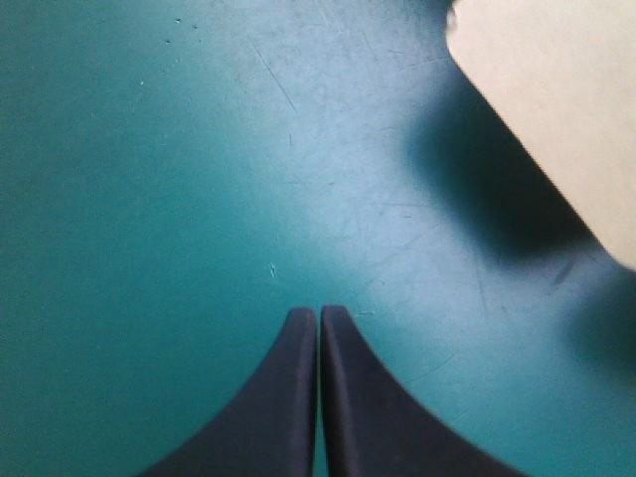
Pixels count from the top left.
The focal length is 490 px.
**Question:** Guess how far pixel column 549, row 383 is from the lens. I need it in m. Round it.
**Answer:** Its depth is about 0.23 metres.

**Question:** Kindly provide the distance between pixel column 134, row 71 and pixel column 235, row 122. I need it in m. Round it.
**Answer:** I get 0.06 metres.

**Question:** Is pixel column 235, row 122 less than 0.16 metres from the camera? Return a boolean.
**Answer:** false

**Question:** Does pixel column 269, row 326 sit beyond the 0.12 metres mark from the camera? Return a boolean.
**Answer:** true

**Question:** I need to know: is pixel column 85, row 105 over 0.13 metres from the camera? Return a boolean.
**Answer:** true

**Question:** Pixel column 54, row 63 is how far from the camera (m)? Round it.
**Answer:** I'd estimate 0.26 metres.

